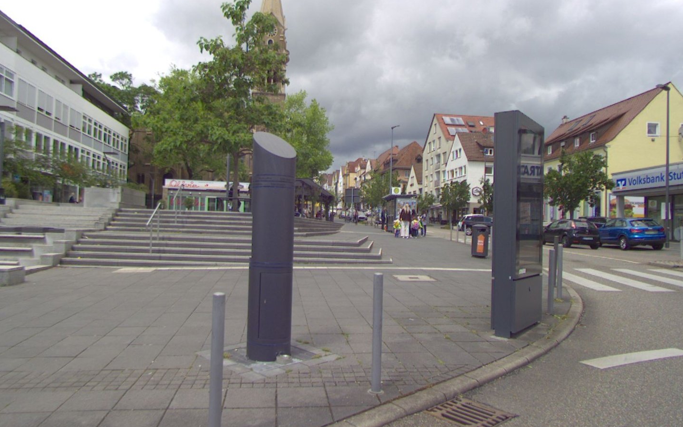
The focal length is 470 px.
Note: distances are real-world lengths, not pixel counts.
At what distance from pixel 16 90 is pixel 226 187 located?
28.4 m

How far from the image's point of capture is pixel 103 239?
13048mm

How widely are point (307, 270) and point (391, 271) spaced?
79.5 inches

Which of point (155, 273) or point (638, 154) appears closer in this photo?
point (155, 273)

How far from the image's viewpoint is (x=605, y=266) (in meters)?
14.2

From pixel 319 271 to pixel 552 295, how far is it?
491 cm

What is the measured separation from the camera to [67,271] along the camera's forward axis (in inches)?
421

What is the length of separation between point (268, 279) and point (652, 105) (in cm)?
4535

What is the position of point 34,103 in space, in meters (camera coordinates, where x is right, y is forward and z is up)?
(-24.71, 36.37, 8.52)

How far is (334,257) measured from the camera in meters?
13.2

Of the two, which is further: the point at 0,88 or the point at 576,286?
the point at 0,88

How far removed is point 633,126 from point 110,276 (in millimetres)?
45822

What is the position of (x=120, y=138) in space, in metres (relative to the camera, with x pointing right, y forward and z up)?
(-27.62, 57.19, 9.00)

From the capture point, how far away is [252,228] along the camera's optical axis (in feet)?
51.8

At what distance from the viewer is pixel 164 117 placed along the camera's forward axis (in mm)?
18538

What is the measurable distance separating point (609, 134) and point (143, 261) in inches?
1757

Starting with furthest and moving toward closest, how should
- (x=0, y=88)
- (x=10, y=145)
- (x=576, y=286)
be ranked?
1. (x=0, y=88)
2. (x=10, y=145)
3. (x=576, y=286)

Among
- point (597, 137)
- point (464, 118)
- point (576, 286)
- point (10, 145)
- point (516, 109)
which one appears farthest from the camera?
point (464, 118)

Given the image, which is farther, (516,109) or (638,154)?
(638,154)

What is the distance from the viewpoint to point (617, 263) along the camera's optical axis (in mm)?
15552

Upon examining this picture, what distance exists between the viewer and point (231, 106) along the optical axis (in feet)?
54.5

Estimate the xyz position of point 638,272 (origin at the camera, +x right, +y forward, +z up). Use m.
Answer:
(7.56, 12.80, -1.45)

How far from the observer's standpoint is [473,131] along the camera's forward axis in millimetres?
77191
